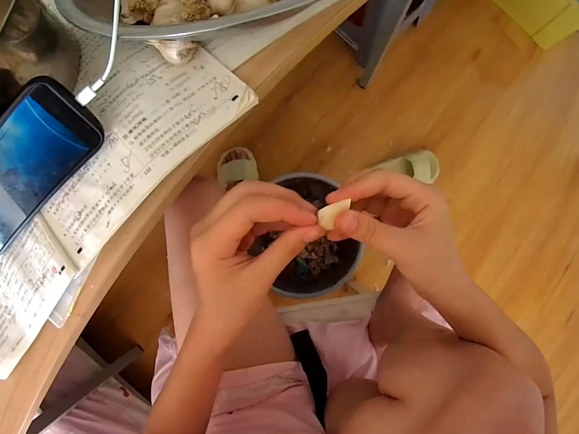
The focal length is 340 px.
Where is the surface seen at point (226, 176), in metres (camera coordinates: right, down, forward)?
(-0.182, -0.121, 0.972)

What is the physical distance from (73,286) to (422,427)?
28.6 centimetres

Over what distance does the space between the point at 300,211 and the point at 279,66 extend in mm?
136

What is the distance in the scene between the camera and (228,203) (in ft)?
0.70

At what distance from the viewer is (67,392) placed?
1.838ft

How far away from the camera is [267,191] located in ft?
0.70

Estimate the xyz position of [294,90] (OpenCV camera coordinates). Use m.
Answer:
(0.019, -0.420, 1.053)

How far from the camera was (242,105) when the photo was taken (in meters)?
0.25

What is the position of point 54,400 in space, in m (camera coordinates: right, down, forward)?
(-0.504, 0.377, 0.506)

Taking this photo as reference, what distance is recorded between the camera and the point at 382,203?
0.26m

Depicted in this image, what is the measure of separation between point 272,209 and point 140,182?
102 millimetres

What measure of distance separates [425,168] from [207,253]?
0.89 metres

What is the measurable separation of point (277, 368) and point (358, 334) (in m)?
0.15

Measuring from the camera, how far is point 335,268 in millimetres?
783

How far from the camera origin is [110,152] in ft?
0.75

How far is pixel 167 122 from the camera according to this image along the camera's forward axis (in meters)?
0.24

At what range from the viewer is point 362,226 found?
0.22 metres
